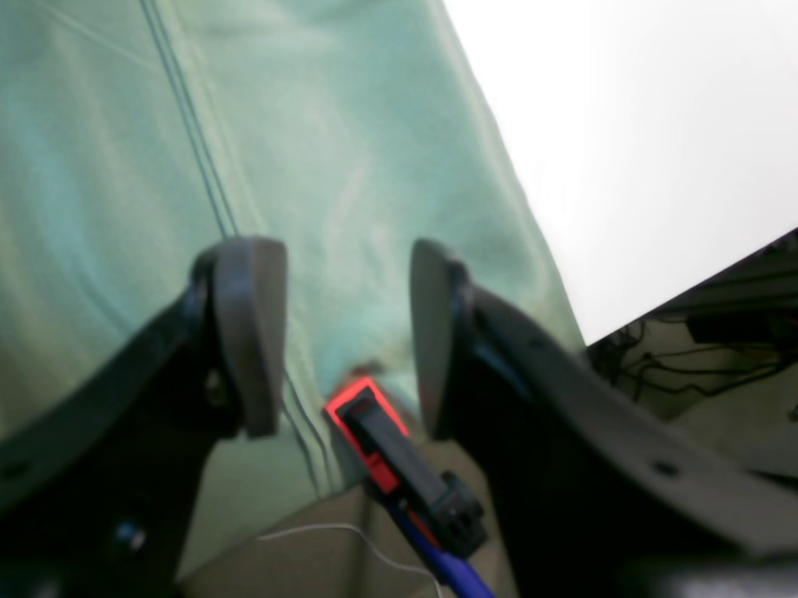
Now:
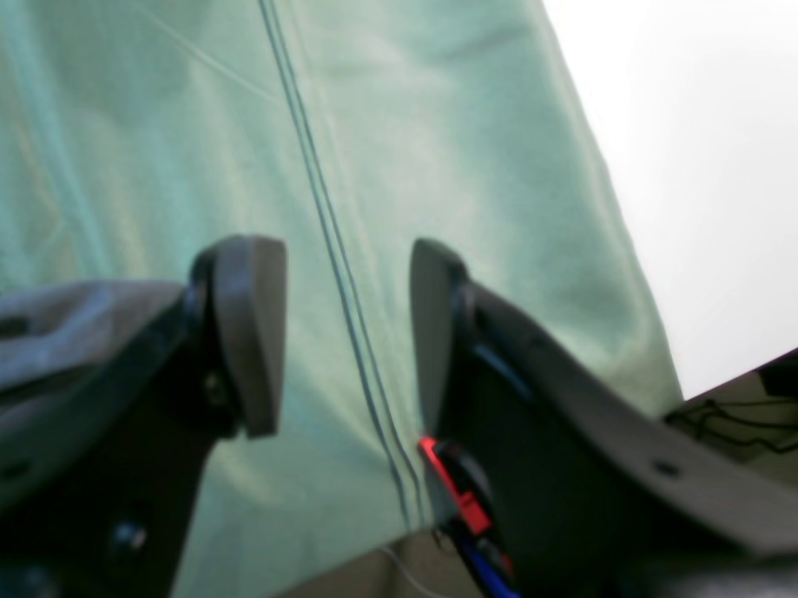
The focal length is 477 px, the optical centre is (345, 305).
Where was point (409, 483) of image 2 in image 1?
[316, 448]
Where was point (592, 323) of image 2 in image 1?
[491, 275]
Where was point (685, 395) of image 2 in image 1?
[587, 338]
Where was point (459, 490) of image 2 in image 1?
[366, 452]
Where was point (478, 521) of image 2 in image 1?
[387, 481]
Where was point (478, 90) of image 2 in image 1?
[364, 48]
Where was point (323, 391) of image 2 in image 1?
hidden
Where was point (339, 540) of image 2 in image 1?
[246, 512]
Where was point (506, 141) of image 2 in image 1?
[396, 99]
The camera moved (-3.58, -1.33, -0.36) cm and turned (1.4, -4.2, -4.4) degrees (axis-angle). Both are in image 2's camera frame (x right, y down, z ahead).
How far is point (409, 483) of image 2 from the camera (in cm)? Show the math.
Match in image 1: (316, 448)
Lens distortion: small
Corrected for the turn = (316, 448) rotated by (-1.4, 4.2, 4.4) degrees = (339, 459)
Shift in x = 339 - 409 = -70 px
Pixels from centre = 339 - 345 = -6 px
Depth = (focal length * move right - pixels from centre * move ahead) / shift = (477 * (-3.58) - (-6) * (-0.36)) / (-70) = (-1707.66 - 2.16) / (-70) = -1709.82 / (-70) = 24.4 cm
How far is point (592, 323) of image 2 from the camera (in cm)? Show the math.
Match in image 1: (491, 275)
Lens distortion: small
Corrected for the turn = (491, 275) rotated by (-1.4, 4.2, 4.4) degrees = (531, 299)
Shift in x = 531 - 592 = -61 px
Pixels from centre = 531 - 345 = 186 px
Depth = (focal length * move right - pixels from centre * move ahead) / shift = (477 * (-3.58) - 186 * (-0.36)) / (-61) = (-1707.66 - (-66.96)) / (-61) = -1640.7 / (-61) = 26.9 cm
